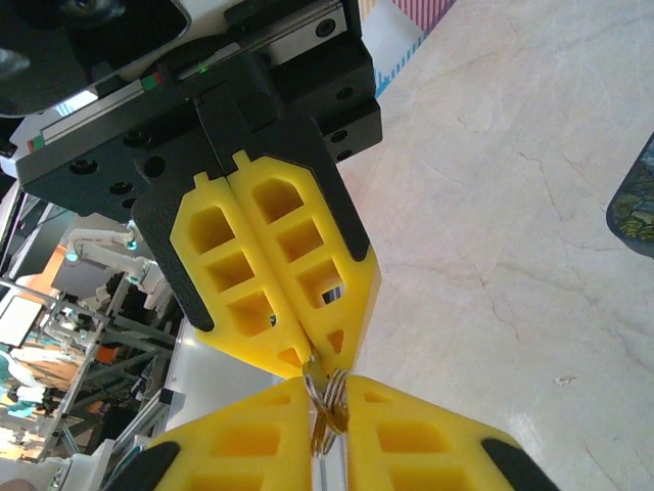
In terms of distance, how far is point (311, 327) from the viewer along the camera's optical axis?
0.102 m

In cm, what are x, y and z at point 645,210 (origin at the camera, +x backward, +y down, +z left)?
(-15.1, -1.4, -12.3)

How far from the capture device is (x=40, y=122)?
350 mm

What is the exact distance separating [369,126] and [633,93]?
23.1 centimetres

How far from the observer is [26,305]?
3316mm

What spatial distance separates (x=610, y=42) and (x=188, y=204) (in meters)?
0.350

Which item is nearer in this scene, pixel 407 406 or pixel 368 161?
pixel 407 406

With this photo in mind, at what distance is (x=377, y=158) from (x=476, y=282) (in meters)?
0.279

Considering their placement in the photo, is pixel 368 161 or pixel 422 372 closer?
pixel 422 372

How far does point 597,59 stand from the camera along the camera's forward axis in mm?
301

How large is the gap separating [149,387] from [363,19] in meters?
3.460

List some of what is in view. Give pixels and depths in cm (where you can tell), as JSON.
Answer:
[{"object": "key ring", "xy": [329, 411]}, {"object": "blue-yellow painted tin", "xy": [637, 205], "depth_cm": 15.4}]

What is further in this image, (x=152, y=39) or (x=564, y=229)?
(x=564, y=229)

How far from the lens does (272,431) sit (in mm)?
70

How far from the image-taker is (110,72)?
83mm

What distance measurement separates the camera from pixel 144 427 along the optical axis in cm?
83.6

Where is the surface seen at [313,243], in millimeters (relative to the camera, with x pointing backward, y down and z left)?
(-106, -1, 2)

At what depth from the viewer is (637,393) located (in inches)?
7.49
